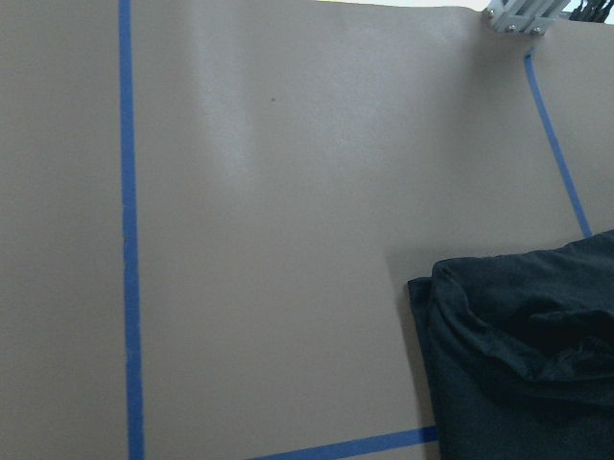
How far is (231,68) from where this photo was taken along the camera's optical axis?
1.297 ft

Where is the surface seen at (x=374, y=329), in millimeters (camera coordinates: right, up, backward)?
(51, -74, -340)

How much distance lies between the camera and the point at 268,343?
32.1 cm

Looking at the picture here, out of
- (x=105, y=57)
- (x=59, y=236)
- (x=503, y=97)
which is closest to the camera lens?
(x=59, y=236)

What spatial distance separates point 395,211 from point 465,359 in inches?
5.12

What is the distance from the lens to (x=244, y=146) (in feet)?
1.220

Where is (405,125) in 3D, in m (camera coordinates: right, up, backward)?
(0.090, 0.100, -0.413)

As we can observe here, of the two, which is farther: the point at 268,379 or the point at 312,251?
the point at 312,251

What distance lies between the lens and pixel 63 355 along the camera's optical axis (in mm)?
293

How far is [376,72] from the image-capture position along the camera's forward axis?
1.401 feet

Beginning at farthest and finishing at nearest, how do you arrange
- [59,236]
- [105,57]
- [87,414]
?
[105,57], [59,236], [87,414]

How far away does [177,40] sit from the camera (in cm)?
39.3

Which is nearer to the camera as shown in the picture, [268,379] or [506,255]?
[268,379]

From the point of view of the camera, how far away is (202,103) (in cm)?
37.7

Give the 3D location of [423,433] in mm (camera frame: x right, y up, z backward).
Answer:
(83, -145, -320)

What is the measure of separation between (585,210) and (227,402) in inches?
14.45

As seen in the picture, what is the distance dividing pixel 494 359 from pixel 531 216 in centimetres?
14.4

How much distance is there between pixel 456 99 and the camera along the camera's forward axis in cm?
43.6

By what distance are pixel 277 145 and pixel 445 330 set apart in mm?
202

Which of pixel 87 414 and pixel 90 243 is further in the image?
pixel 90 243

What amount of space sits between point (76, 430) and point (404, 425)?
219mm

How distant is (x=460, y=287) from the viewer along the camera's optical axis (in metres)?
0.352

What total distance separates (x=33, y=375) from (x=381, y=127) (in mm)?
330
